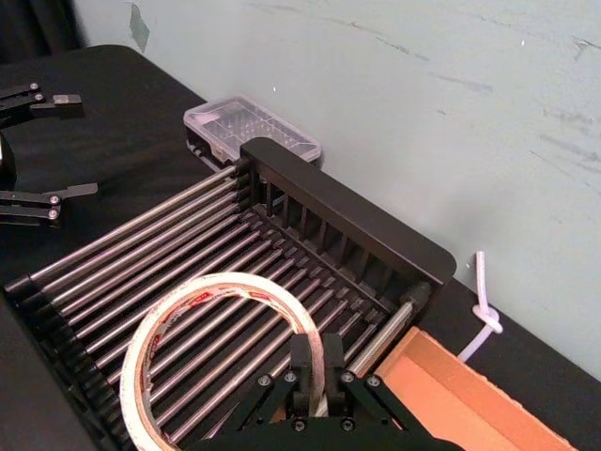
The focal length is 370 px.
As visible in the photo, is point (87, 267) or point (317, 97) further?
point (317, 97)

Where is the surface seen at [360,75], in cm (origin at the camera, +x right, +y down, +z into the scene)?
(5.3, -14.5, 34.3)

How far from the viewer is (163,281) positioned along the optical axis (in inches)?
12.79

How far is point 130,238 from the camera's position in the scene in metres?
0.293

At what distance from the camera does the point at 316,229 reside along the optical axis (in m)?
0.352

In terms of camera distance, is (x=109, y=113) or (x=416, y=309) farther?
(x=109, y=113)

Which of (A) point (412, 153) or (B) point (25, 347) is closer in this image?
(B) point (25, 347)

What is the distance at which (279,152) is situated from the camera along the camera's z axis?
1.114ft

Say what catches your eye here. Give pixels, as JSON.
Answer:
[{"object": "white cord", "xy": [485, 309]}, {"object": "ring", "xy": [225, 283]}]

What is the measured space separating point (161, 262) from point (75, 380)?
115mm

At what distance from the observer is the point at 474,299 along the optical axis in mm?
351

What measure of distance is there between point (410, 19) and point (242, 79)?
0.257m

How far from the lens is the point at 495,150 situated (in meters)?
0.285

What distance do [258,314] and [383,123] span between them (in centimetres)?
20.9

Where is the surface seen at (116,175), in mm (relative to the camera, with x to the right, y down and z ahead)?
(-220, -66, 436)

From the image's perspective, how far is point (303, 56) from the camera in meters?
0.383

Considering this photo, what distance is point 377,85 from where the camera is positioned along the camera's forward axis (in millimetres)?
334

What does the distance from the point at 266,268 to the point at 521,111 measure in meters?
0.240
